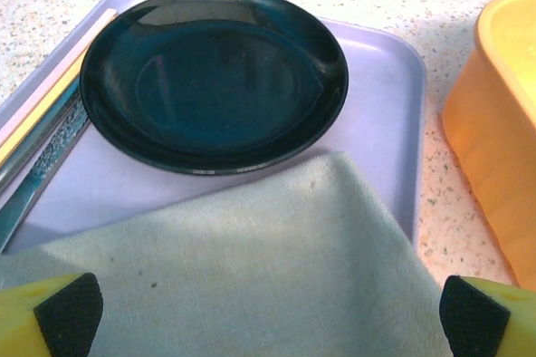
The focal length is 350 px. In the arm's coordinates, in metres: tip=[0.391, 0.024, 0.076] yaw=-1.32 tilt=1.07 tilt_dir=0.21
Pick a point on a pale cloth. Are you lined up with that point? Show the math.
Pale cloth: pixel (238, 274)
Going straight down, the gripper lands at: (261, 326)
Gap right in the picture ≈ -0.010 m
Gap up in the picture ≈ 0.019 m
Picture right, in the arm's axes = (cos(yaw), sin(yaw)) = (cos(-1.32), sin(-1.32)) = (0.248, -0.969)
Picture up, in the arm's axes = (-sin(yaw), cos(yaw)) = (0.969, 0.248)
Move = gap right × picture right + gap up × picture up = -0.010 × (0.248, -0.969) + 0.019 × (0.969, 0.248) = (0.016, 0.014) m
New position = tip + move = (0.391, 0.024) + (0.016, 0.014) = (0.407, 0.038) m
Distance to move = √(0.016² + 0.014²) = 0.021 m
Lined up (within 0.02 m)? 0.021 ≥ 0.02, so no
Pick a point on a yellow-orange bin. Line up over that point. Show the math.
Yellow-orange bin: pixel (510, 157)
Going straight down, the gripper lands at: (261, 326)
Gap right in the picture ≈ 0.104 m
Gap up in the picture ≈ 0.064 m
Picture right, in the arm's axes = (cos(yaw), sin(yaw)) = (cos(-1.32), sin(-1.32)) = (0.248, -0.969)
Picture up, in the arm's axes = (-sin(yaw), cos(yaw)) = (0.969, 0.248)
Move = gap right × picture right + gap up × picture up = 0.104 × (0.248, -0.969) + 0.064 × (0.969, 0.248) = (0.088, -0.085) m
New position = tip + move = (0.391, 0.024) + (0.088, -0.085) = (0.479, -0.061) m
Distance to move = √(0.088² + (-0.085)²) = 0.122 m
Already lined up (within 0.02 m)? 0.122 ≥ 0.02, so no
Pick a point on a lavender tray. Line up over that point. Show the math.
Lavender tray: pixel (383, 120)
Going straight down, the gripper lands at: (261, 326)
Gap right in the picture ≈ 0.071 m
Gap up in the picture ≈ 0.117 m
Picture right, in the arm's axes = (cos(yaw), sin(yaw)) = (cos(-1.32), sin(-1.32)) = (0.248, -0.969)
Picture up, in the arm's axes = (-sin(yaw), cos(yaw)) = (0.969, 0.248)
Move = gap right × picture right + gap up × picture up = 0.071 × (0.248, -0.969) + 0.117 × (0.969, 0.248) = (0.131, -0.040) m
New position = tip + move = (0.391, 0.024) + (0.131, -0.040) = (0.522, -0.016) m
Distance to move = √(0.131² + (-0.040)²) = 0.137 m
Already lined up (within 0.02 m)? 0.137 ≥ 0.02, so no
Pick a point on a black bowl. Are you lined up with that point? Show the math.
Black bowl: pixel (212, 75)
Going straight down, the gripper lands at: (261, 326)
Gap right in the picture ≈ -0.031 m
Gap up in the picture ≈ 0.136 m
Picture right, in the arm's axes = (cos(yaw), sin(yaw)) = (cos(-1.32), sin(-1.32)) = (0.248, -0.969)
Picture up, in the arm's axes = (-sin(yaw), cos(yaw)) = (0.969, 0.248)
Move = gap right × picture right + gap up × picture up = -0.031 × (0.248, -0.969) + 0.136 × (0.969, 0.248) = (0.124, 0.064) m
New position = tip + move = (0.391, 0.024) + (0.124, 0.064) = (0.515, 0.088) m
Distance to move = √(0.124² + 0.064²) = 0.140 m
Lined up (within 0.02 m)? 0.140 ≥ 0.02, so no
